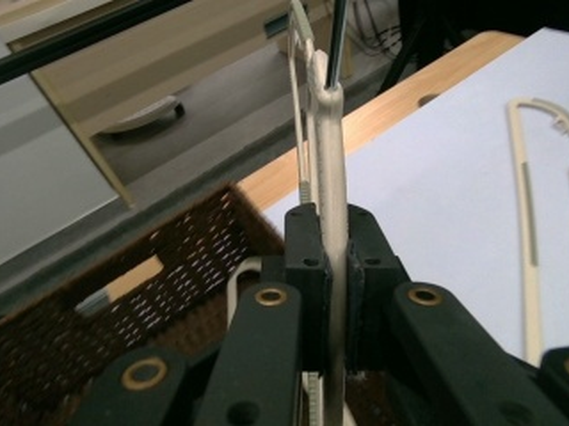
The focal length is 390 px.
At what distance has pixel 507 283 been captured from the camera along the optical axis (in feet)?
1.176

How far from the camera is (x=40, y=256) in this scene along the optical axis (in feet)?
4.652

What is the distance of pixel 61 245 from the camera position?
144.6 cm

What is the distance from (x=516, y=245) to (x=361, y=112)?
0.328m

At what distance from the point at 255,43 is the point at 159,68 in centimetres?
38.8

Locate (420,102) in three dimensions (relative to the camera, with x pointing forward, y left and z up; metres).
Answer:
(0.610, -0.216, 0.177)

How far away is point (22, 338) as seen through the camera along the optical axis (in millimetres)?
315

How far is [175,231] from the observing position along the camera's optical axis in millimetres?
352

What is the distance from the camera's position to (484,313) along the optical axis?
13.57 inches

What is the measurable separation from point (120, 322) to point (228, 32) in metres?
1.300

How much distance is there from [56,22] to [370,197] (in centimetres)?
111.2

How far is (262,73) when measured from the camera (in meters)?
2.039

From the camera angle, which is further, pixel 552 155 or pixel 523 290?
pixel 552 155

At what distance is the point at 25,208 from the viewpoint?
51.35 inches

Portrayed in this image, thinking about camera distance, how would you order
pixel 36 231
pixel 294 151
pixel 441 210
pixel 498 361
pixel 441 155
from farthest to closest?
1. pixel 36 231
2. pixel 294 151
3. pixel 441 155
4. pixel 441 210
5. pixel 498 361

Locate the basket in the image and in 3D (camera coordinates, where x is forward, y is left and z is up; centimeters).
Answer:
[176,235], at (35.5, 9.9, -2.0)

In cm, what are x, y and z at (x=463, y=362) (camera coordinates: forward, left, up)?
(5.5, -2.6, -2.2)

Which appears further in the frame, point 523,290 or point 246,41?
point 246,41
